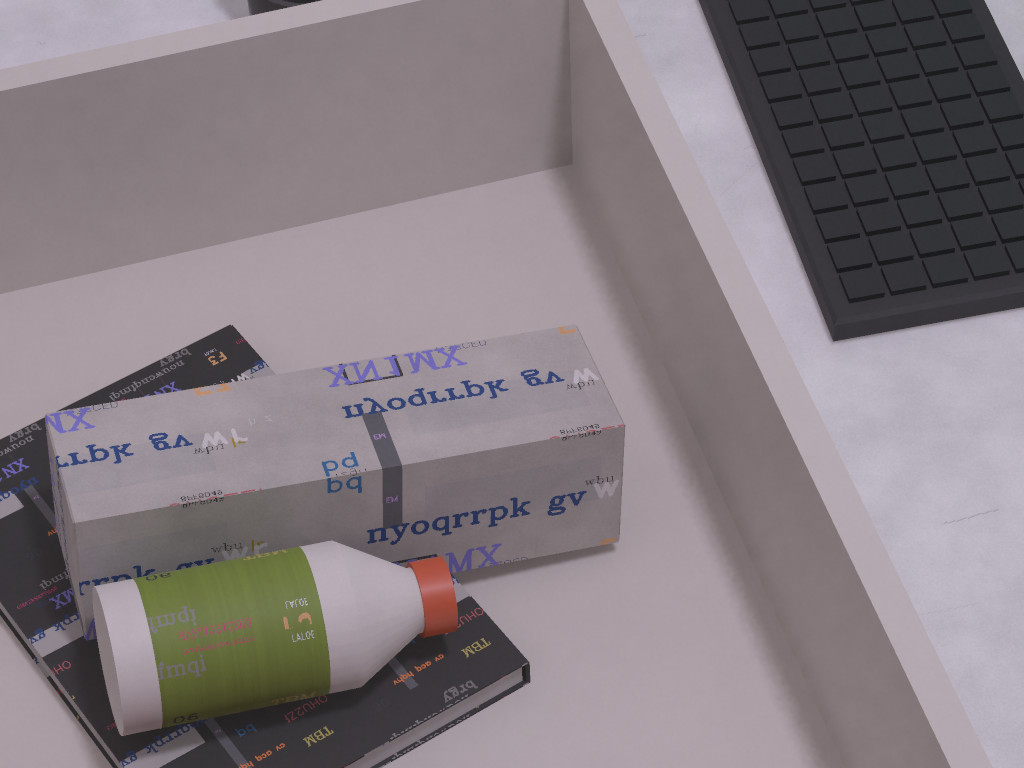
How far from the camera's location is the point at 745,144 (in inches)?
56.97

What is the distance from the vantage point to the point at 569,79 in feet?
4.59

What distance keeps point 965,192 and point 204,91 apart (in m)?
0.34

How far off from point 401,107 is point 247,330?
0.12 meters

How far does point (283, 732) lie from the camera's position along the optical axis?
120.6 centimetres

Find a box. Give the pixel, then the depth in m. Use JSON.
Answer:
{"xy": [347, 464], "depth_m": 1.213}

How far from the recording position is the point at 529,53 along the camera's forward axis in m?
1.38

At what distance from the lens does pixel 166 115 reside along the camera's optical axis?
134.5cm

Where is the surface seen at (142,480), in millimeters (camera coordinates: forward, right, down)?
(1204, -143, 37)

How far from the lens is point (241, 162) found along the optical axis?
1.38 m

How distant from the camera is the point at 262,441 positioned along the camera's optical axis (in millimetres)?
1223

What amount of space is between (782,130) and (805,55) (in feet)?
0.17

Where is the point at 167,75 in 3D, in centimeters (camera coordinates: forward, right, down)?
(132.9, -14.8, -13.2)

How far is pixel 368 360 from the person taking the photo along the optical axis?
4.141 ft

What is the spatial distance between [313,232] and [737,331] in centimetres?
27.6

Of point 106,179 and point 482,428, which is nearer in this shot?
point 482,428

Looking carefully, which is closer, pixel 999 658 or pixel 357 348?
pixel 999 658

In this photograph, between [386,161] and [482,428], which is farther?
[386,161]
